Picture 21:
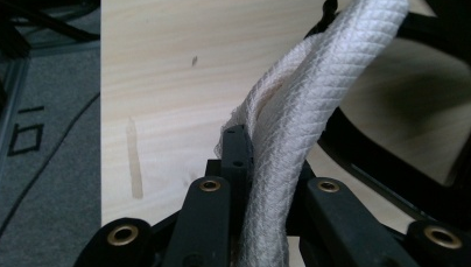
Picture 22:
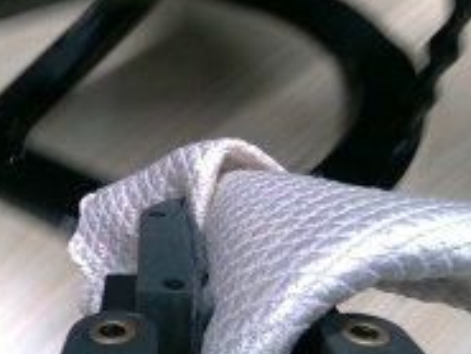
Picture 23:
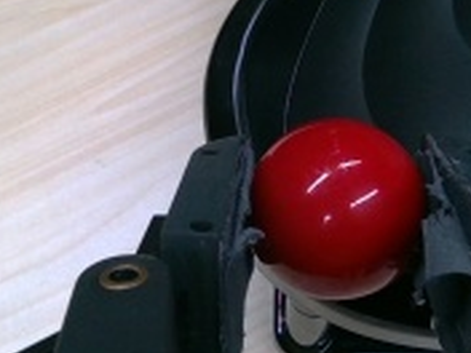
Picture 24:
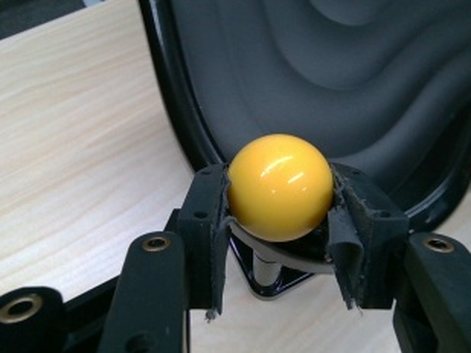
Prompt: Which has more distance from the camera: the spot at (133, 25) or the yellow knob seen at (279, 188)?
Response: The spot at (133, 25).

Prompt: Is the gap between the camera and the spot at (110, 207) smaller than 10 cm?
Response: No.

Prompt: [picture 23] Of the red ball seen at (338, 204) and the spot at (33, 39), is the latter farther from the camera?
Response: Yes.

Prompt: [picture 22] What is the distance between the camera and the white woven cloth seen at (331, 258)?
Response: 7.5 cm.

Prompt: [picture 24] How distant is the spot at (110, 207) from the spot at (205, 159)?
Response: 13.5 cm.

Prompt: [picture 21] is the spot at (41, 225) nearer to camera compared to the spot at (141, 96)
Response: No.

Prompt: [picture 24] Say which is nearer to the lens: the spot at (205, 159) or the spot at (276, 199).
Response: The spot at (276, 199).

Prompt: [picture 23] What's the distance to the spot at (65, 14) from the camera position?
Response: 30.4 cm.

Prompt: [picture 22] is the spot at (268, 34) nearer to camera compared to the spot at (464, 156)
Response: No.

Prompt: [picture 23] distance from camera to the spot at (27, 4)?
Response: 30.8 cm.

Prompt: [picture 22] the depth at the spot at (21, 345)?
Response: 24.3 cm.

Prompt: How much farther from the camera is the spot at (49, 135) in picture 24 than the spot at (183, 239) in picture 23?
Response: 20.8 cm.

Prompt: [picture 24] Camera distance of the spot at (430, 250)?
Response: 6.6 cm.

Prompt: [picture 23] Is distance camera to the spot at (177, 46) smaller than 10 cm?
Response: No.

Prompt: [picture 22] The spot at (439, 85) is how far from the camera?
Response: 38.0 cm.

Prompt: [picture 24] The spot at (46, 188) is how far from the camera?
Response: 25.9 cm.

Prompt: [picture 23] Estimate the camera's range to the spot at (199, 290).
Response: 7.5 cm.

